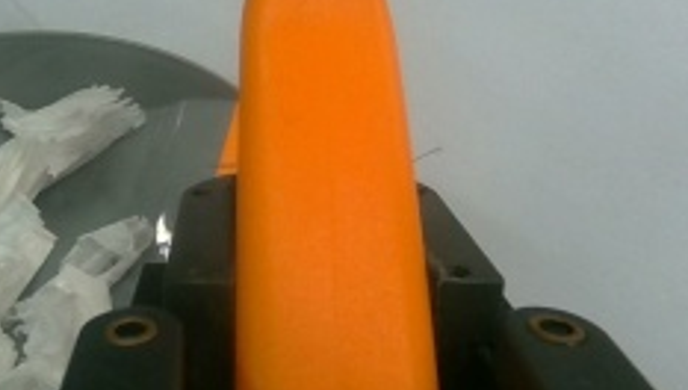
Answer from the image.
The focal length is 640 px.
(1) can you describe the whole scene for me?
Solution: a long, smooth orange piece runs up the middle of the view, between the dark parts of a gripper with brass-coloured rings. on the left there's a grey rounded surface with some crumpled, whitish, see-through material on it. the background is a plain pale grey surface.
(2) What distance separates the point at <184, 75> from the camera? (in centimeters) Just the number.
Solution: 23.1
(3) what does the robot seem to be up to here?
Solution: it seems to be gripping or moving in on a smooth orange object between its dark jaws.
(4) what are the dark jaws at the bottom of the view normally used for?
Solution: they're normally used for gripping and holding things.
(5) Need to know the nearer one: the orange handle at <332, 205> or the point at <181, 72>.
Solution: orange handle at <332, 205>
